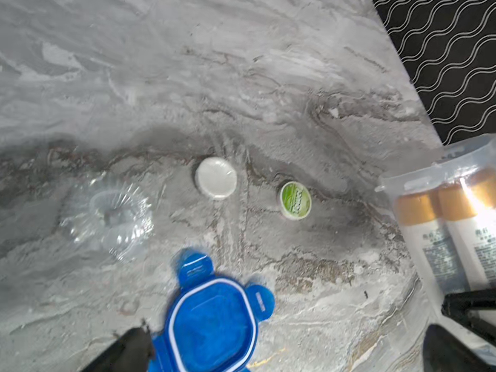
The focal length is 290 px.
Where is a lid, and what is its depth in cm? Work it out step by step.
Position in the image: (215, 175)
Endpoints: (199, 166), (234, 190)
Span in pixels = √((234 - 199)² + (190 - 166)²) = 42 px
True span ≈ 4.4 cm
Distance = focal length × true span / span in pixels = 290 × 4.4 / 42 = 30.4 cm
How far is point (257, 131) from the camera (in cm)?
37.2
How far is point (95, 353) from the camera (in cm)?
21.6
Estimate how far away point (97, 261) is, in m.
0.23
